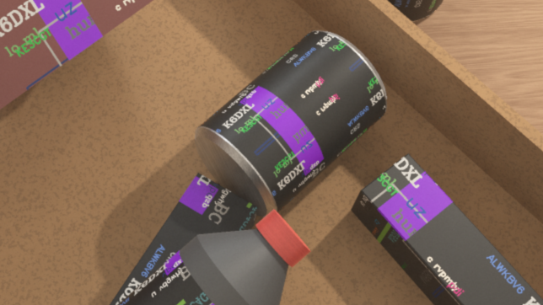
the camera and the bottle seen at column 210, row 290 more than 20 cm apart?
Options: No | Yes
Yes
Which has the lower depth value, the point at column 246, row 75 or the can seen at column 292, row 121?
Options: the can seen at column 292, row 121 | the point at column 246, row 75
the can seen at column 292, row 121
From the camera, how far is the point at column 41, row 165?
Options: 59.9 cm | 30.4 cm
59.9 cm
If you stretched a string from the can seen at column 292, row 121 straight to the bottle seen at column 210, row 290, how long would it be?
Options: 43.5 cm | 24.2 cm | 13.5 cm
13.5 cm
